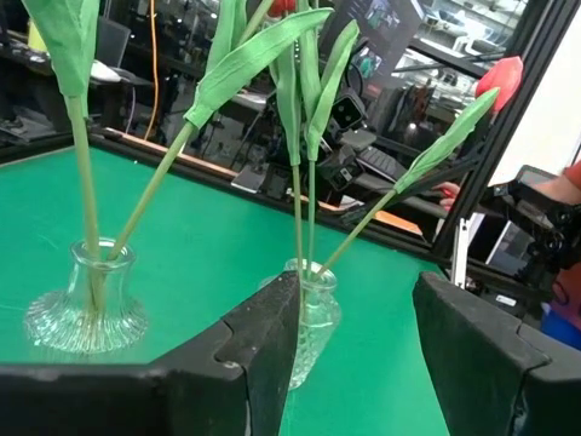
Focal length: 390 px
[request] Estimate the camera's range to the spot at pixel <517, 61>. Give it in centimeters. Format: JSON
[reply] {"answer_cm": 27.9}
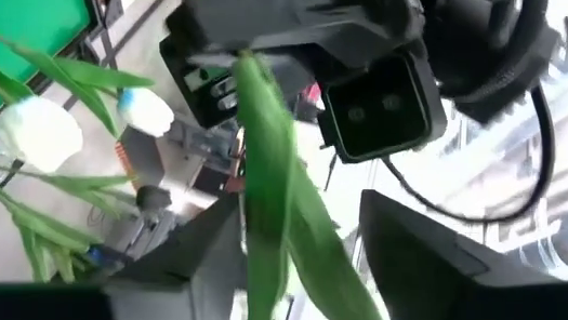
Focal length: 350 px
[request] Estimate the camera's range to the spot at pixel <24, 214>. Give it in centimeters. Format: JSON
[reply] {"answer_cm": 35.8}
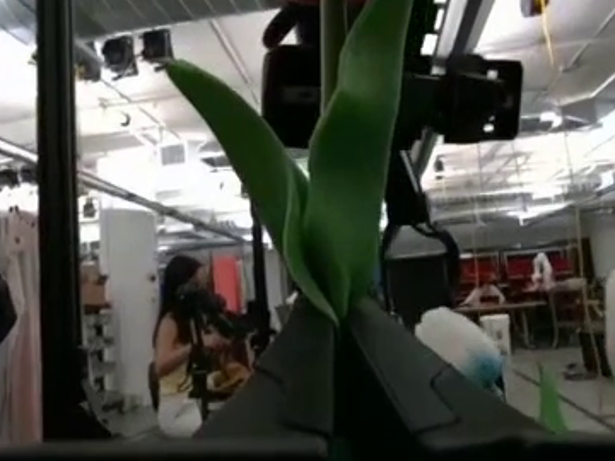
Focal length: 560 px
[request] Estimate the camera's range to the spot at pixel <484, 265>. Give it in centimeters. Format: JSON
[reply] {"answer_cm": 560.6}
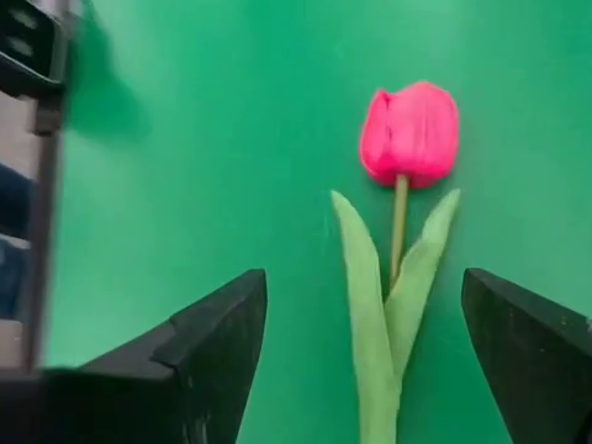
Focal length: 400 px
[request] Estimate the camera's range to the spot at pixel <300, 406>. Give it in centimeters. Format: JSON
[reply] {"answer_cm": 17.4}
